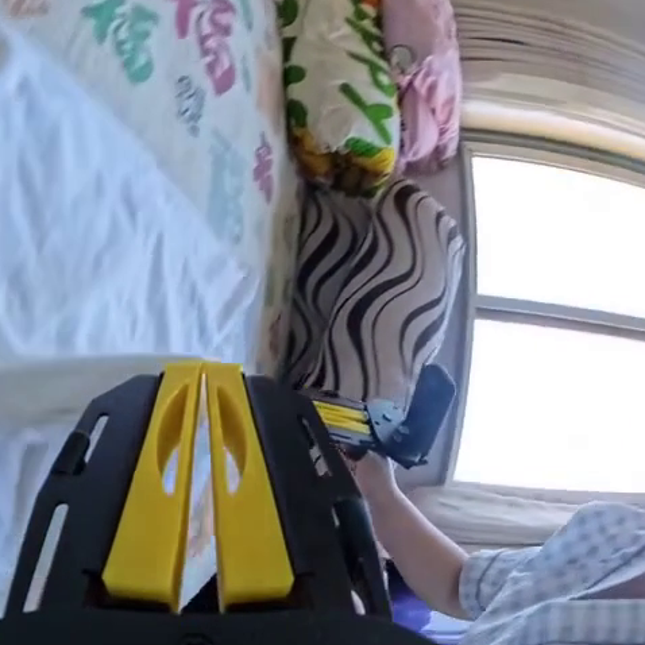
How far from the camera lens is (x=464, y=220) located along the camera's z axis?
1422 millimetres

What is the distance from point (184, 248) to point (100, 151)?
161 mm

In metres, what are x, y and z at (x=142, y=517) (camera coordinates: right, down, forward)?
(-0.033, 0.039, 0.062)

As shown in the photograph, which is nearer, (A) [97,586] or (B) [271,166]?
(A) [97,586]

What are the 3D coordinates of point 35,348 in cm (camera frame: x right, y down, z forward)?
(-18.3, 1.5, 19.6)

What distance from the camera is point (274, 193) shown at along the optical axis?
767 millimetres

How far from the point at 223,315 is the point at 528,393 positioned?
1423 millimetres

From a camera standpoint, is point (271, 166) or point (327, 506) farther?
point (271, 166)

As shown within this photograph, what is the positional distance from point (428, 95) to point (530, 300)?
0.910 m

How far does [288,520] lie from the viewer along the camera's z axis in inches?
2.76

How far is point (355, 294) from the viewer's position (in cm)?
89.7

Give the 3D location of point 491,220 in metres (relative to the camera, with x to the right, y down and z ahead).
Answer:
(0.747, -0.433, 1.583)

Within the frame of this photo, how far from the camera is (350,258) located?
1077 millimetres

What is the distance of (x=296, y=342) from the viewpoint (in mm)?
1040

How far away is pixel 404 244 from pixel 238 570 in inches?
36.68

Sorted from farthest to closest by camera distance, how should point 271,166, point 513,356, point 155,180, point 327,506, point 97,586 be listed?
point 513,356, point 271,166, point 155,180, point 327,506, point 97,586

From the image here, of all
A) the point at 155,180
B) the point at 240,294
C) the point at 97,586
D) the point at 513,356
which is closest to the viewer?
the point at 97,586

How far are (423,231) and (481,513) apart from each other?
880 millimetres

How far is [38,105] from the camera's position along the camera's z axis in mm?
177

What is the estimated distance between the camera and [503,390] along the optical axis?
1500 mm

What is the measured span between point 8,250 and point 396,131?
101.7 centimetres

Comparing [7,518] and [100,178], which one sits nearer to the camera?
[7,518]

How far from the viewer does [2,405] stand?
0.548ft
